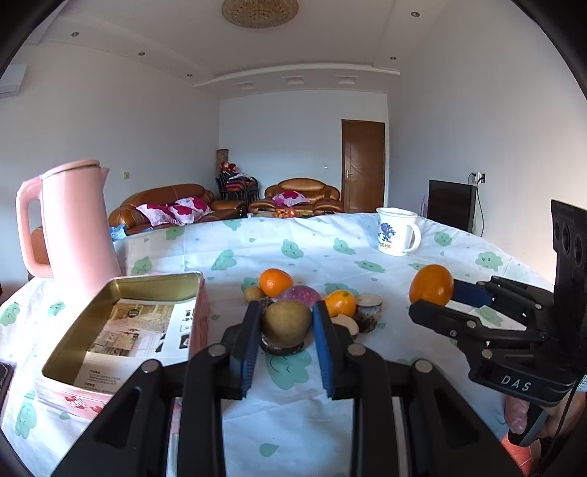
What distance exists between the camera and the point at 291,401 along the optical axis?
15.1cm

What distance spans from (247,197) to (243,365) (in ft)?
13.740

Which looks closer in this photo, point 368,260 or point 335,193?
point 368,260

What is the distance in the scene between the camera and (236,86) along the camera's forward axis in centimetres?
341.7

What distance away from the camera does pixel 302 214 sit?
2.532m

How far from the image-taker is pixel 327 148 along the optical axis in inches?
158.09

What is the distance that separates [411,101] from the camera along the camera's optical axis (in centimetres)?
241.2

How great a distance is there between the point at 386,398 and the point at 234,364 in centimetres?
5.3

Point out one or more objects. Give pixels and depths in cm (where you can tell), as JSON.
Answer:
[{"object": "open tin", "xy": [154, 289], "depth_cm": 27.0}, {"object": "worktop", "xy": [330, 252], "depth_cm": 48.3}, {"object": "pink kettle", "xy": [79, 228]}, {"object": "mug", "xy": [397, 230], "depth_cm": 44.2}, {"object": "brown-green fruit", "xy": [287, 323], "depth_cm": 10.5}]

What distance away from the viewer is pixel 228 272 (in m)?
0.390

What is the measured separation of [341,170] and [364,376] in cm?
446.7

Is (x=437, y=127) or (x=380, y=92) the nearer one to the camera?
(x=437, y=127)

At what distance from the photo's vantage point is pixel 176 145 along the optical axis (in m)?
3.081

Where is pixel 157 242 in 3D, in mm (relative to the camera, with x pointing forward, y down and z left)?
(417, -18, 275)

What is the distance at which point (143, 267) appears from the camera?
0.381m

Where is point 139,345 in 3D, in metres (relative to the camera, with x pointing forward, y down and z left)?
(0.194, 0.105, 0.165)

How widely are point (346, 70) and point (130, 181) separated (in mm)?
3716

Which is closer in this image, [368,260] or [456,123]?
[368,260]
